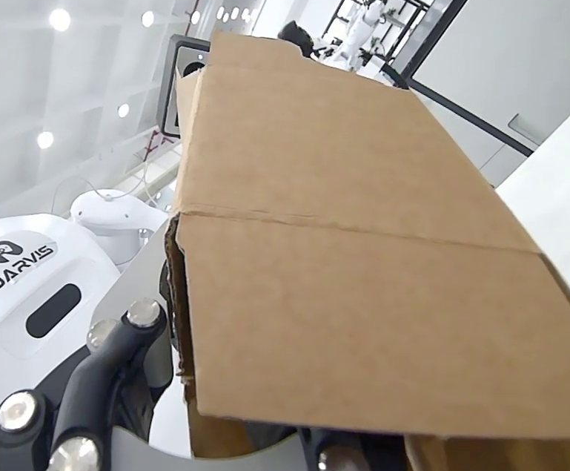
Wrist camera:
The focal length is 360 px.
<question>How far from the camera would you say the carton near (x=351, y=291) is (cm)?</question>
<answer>7.7 centimeters.</answer>
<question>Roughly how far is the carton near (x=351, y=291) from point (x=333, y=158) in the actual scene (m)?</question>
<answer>0.042 meters.</answer>
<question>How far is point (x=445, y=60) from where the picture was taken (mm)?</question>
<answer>828 millimeters.</answer>
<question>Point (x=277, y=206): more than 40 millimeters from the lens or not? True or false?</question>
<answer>True.</answer>
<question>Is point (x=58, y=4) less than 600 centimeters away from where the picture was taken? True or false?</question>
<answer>True.</answer>
